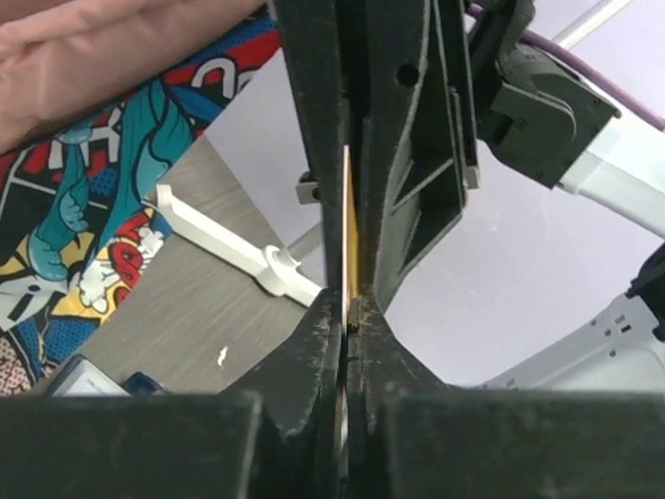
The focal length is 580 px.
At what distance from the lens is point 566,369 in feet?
1.510

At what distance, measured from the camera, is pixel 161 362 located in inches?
18.70

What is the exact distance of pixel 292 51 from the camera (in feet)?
0.661

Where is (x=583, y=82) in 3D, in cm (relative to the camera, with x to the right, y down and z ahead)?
(13.2, -8.7, 29.3)

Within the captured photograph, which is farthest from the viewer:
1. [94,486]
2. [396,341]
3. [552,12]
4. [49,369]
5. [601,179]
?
[552,12]

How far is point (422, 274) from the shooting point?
81.9cm

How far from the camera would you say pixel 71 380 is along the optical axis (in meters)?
0.365

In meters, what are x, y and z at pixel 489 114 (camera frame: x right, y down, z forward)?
(0.079, -0.068, 0.285)

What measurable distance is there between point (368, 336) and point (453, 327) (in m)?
0.749

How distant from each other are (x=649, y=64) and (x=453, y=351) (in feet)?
1.492

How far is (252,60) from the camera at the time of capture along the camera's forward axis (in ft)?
1.044

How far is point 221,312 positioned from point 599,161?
392 millimetres

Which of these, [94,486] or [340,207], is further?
[340,207]

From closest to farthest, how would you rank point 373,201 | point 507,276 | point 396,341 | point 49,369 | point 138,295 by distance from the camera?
point 396,341, point 373,201, point 49,369, point 138,295, point 507,276

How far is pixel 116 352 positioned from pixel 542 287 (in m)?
0.570

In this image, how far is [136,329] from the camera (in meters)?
0.471

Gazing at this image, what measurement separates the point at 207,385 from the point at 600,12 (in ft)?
1.700

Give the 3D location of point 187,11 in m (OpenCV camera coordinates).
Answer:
(-0.076, -0.125, 0.300)

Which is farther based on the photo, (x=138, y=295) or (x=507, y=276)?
(x=507, y=276)

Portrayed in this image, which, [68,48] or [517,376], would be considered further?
[517,376]

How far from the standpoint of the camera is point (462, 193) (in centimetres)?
22.9

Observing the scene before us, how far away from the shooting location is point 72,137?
0.331 meters

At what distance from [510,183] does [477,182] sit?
0.559 meters
